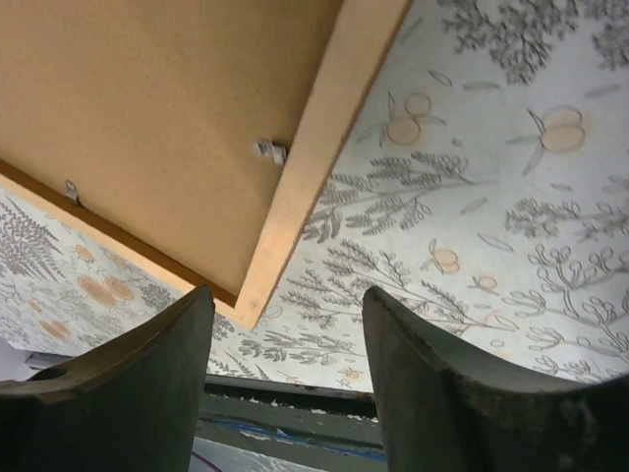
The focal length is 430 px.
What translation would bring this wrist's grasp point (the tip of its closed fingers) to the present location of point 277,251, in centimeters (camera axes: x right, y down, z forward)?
(-0.7, -1.3, 4.1)

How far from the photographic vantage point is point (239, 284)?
23.6 centimetres

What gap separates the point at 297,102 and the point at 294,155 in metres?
0.02

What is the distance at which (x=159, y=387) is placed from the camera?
8.6 centimetres

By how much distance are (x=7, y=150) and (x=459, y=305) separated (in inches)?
10.51

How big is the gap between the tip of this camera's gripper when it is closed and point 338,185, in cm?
5.4

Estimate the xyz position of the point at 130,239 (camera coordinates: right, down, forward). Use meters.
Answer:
(-0.111, 0.002, 0.248)

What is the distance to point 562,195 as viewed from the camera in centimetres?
14.4

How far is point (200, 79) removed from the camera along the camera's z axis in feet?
0.51

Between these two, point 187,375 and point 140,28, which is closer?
point 187,375

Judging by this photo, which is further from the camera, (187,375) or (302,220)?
(302,220)

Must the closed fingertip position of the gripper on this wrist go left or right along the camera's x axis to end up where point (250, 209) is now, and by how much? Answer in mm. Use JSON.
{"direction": "left", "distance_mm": 20}

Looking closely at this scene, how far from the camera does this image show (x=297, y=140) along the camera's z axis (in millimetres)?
145

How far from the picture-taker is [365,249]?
0.20m

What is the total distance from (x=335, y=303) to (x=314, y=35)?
0.14 metres

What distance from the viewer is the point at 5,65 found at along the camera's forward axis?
192 millimetres

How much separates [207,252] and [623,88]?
7.33 inches

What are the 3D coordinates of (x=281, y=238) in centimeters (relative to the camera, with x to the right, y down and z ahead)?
(-1.5, 0.1, 18.3)

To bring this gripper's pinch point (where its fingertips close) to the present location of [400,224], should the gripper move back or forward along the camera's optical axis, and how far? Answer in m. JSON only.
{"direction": "forward", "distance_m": 0.030}

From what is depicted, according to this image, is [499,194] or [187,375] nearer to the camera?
[187,375]

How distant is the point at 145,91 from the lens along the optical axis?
6.68 inches

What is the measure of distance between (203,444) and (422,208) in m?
0.54

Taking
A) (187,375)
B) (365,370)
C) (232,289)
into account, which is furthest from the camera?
(365,370)

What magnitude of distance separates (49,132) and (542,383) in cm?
24.0

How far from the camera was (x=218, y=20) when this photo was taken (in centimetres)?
13.8

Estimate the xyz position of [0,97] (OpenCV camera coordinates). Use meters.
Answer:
(-0.163, -0.072, 0.210)

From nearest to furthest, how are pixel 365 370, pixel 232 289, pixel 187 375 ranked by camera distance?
pixel 187 375 < pixel 232 289 < pixel 365 370
